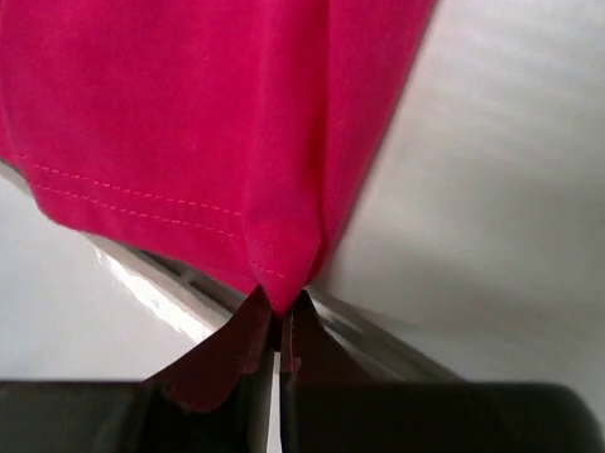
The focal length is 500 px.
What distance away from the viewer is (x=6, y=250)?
0.847 ft

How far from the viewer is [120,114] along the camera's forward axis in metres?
0.145

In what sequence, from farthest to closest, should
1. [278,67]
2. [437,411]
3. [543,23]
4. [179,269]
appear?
1. [179,269]
2. [278,67]
3. [543,23]
4. [437,411]

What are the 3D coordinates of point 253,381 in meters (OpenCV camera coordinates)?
(-0.009, 0.028, 0.089)

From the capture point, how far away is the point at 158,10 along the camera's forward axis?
12.6 cm

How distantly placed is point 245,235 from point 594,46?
88mm

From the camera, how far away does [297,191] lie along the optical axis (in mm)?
120

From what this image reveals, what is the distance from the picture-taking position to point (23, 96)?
0.154 m

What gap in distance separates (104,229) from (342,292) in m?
0.088

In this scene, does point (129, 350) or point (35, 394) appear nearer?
point (35, 394)

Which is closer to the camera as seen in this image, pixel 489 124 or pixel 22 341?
pixel 489 124

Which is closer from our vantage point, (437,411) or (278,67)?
(437,411)

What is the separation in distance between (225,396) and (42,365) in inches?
11.10

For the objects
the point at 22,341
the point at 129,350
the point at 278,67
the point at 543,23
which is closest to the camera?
the point at 543,23

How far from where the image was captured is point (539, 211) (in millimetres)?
96

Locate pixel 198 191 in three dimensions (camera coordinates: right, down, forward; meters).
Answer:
(-0.030, -0.010, 0.144)

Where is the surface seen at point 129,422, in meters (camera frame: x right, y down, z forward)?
(-0.013, 0.014, 0.035)

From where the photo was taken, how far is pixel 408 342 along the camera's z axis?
0.129 meters

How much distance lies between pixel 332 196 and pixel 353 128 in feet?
0.059

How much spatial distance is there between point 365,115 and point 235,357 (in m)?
0.056

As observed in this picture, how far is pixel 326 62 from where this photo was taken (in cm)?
10.8

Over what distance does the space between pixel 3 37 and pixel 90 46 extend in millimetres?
33

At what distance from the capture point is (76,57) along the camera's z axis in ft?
0.464
